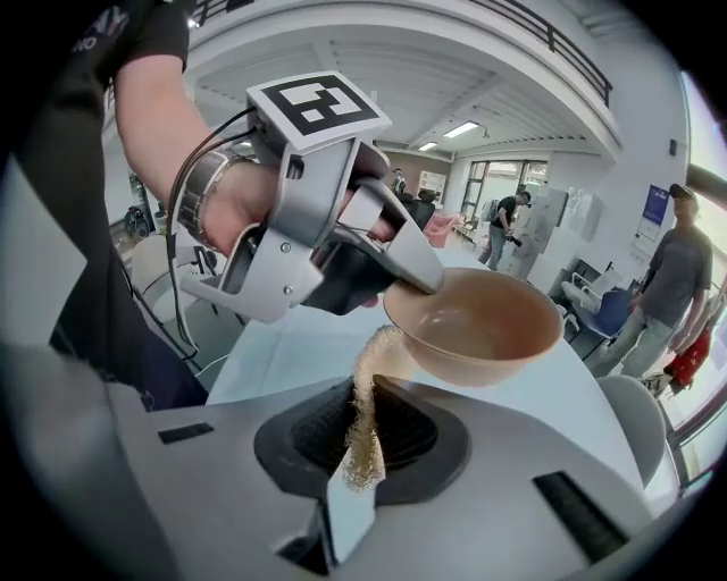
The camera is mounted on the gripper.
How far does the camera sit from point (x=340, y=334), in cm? 26.8 cm.
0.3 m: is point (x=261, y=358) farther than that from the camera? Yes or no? No.
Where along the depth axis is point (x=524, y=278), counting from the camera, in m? 2.393 m.
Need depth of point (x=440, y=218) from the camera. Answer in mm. 2816 mm.
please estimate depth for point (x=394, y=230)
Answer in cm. 12.3 cm.
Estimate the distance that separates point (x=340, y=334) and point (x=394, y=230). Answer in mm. 195 mm.
